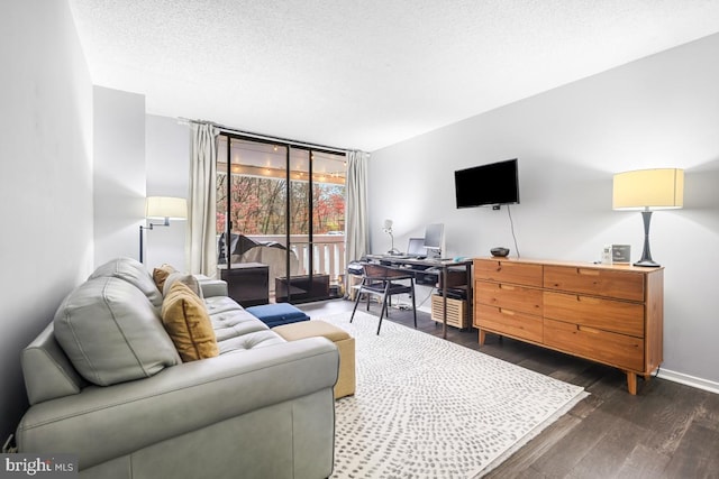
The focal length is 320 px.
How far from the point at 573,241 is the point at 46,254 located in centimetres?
366

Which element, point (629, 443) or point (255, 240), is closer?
point (629, 443)

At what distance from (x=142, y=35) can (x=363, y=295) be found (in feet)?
13.2

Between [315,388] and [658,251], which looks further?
[658,251]

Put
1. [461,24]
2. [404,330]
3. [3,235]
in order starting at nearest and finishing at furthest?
[3,235]
[461,24]
[404,330]

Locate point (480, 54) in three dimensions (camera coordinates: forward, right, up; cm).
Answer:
(239, 91, 140)

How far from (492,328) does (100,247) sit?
371 cm

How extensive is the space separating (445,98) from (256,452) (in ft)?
10.6

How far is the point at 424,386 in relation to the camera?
2207mm

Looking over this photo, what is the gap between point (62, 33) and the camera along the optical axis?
175cm

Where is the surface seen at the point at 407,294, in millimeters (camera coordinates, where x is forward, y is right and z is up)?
(4582, 690, -796)

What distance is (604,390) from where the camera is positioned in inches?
84.7

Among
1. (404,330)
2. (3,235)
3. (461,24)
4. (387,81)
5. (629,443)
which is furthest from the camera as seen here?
(404,330)

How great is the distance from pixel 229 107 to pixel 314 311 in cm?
268

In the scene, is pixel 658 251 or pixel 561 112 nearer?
pixel 658 251

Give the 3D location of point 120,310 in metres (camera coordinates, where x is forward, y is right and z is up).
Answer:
(1.02, -0.77, -0.23)

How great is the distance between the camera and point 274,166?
458cm

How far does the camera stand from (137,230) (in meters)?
3.29

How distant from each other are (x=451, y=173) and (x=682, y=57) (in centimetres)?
212

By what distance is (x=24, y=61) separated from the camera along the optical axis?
1216 millimetres

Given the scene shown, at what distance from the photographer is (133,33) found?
215 centimetres

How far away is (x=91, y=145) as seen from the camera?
2.78 meters

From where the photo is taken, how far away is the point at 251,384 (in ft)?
3.67
